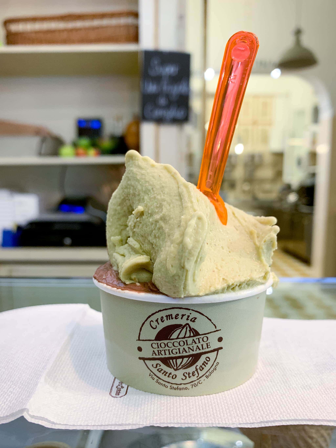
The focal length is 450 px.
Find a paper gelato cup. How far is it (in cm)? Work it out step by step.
Position in the image: (182, 340)
Endpoints: (105, 338), (260, 338)
Size in pixels = 260 - 105 = 155 px
Actual size ≈ 7.2 cm
Depth = focal length · actual size / size in pixels = 450 · 7.2 / 155 = 20.9 cm
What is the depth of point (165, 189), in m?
0.215
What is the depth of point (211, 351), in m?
0.210
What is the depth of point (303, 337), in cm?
25.8
